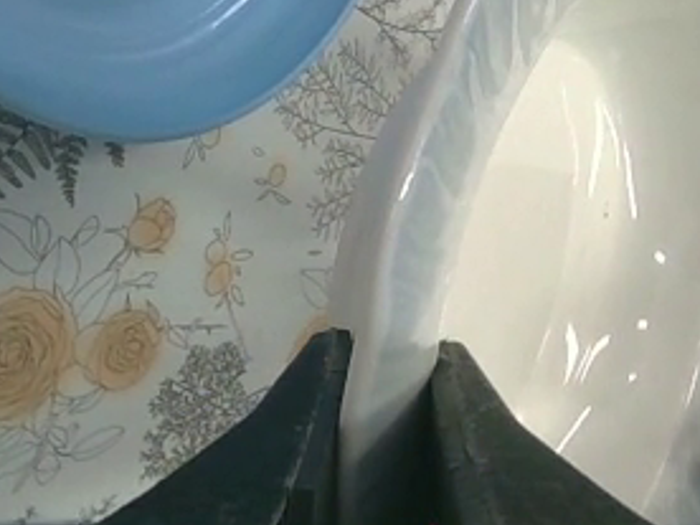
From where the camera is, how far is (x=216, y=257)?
1.109ft

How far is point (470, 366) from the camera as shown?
0.415 ft

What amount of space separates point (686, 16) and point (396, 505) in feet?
0.361

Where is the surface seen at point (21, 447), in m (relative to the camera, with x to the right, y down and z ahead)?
(-0.095, 0.053, 0.293)

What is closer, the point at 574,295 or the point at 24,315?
the point at 574,295

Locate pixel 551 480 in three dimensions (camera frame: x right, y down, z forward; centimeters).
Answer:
(1.8, 2.0, 9.0)

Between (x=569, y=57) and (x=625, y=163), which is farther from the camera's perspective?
(x=625, y=163)

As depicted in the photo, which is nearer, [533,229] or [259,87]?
[533,229]

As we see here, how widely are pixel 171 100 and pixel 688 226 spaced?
14.1cm

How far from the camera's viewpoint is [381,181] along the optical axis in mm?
124

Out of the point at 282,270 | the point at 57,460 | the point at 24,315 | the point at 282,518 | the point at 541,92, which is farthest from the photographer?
the point at 282,270

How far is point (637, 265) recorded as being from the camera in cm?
21.7

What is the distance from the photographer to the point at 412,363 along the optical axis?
4.96 inches

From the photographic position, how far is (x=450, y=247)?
0.128 m

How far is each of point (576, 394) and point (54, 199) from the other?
0.152 metres

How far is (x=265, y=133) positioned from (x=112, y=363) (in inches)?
3.62

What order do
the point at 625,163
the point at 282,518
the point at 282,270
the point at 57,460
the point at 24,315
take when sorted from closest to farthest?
the point at 282,518 → the point at 625,163 → the point at 24,315 → the point at 57,460 → the point at 282,270

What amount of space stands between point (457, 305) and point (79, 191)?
0.145m

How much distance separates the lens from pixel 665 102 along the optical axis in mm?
200

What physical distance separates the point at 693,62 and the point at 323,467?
0.133 meters

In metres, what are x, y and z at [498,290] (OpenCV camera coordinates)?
(0.028, 0.005, 0.189)

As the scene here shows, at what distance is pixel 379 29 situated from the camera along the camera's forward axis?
377mm

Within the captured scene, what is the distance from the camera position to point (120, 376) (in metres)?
0.317
